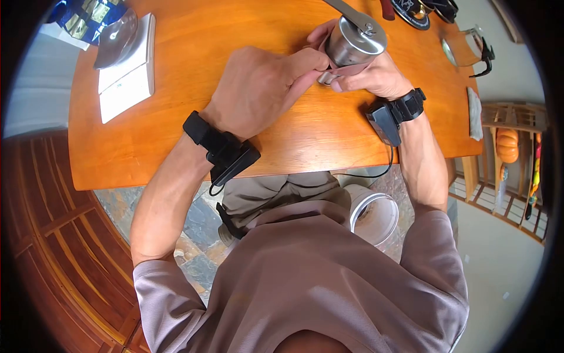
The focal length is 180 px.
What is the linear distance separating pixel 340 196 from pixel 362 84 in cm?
32.4

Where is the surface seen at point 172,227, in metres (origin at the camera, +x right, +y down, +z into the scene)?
(-0.133, 0.071, 0.192)

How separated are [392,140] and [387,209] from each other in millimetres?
766

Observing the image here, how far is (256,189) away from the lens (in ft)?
1.278

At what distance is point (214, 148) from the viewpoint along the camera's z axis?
0.167 m

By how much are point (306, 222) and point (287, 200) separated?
0.093m

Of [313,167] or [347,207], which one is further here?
[347,207]

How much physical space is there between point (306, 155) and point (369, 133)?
11.0cm

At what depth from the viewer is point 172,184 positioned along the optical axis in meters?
0.173

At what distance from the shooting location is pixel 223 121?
16.2 centimetres

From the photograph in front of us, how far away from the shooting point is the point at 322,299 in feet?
0.516

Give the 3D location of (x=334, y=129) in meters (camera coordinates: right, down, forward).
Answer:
(0.083, -0.060, 0.250)

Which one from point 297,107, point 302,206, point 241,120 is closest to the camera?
point 241,120

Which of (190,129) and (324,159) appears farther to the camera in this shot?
(324,159)

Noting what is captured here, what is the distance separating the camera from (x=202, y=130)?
0.514ft

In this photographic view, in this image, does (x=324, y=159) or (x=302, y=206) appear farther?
(x=302, y=206)

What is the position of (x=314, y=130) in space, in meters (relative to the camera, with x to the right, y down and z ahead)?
(0.052, -0.057, 0.248)

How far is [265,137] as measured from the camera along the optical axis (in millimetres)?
247

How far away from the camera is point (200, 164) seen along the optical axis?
172 millimetres

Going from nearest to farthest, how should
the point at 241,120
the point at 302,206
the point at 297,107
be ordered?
the point at 241,120, the point at 297,107, the point at 302,206

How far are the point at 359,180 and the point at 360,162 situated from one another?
897 mm

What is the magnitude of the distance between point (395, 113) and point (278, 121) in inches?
6.70

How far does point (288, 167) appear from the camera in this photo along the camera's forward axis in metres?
0.256
